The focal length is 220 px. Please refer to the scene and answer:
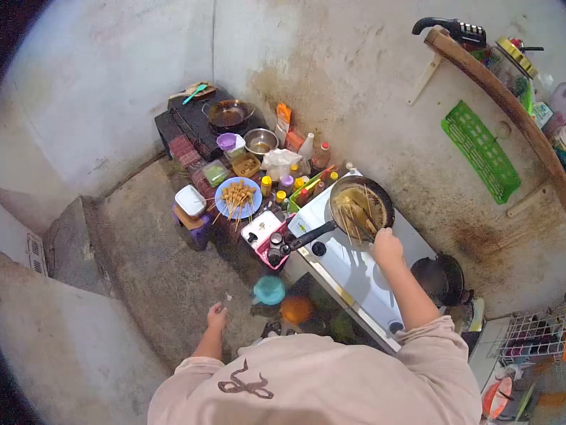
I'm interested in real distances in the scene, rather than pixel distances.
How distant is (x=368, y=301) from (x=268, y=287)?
0.573 m

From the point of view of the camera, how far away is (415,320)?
357 millimetres

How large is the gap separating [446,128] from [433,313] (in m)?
0.483

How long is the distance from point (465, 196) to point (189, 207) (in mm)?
1343

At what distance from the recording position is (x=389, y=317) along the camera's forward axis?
25.99 inches

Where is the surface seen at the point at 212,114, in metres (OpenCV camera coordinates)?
(-0.448, -0.602, 1.202)

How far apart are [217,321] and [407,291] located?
51.6 centimetres

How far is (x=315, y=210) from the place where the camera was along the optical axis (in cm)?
77.9

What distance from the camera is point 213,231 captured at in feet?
4.860

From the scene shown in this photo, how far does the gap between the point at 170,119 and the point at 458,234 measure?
6.034 feet

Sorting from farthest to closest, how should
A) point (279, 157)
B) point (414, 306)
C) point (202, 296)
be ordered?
1. point (202, 296)
2. point (279, 157)
3. point (414, 306)

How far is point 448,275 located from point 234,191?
102.4 cm

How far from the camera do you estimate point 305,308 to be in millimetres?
1253

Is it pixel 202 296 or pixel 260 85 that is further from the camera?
pixel 202 296

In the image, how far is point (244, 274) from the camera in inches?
55.20

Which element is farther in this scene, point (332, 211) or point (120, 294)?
point (120, 294)

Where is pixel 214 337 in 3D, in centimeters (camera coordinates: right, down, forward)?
(-19.4, 33.3, 49.9)

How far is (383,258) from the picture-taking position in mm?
457

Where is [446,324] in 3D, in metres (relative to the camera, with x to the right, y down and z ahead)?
(0.317, 0.223, 0.296)

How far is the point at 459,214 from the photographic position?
0.623 meters

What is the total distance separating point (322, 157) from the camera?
1051mm

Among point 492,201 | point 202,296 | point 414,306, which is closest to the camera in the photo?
point 414,306

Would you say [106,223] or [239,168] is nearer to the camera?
[239,168]
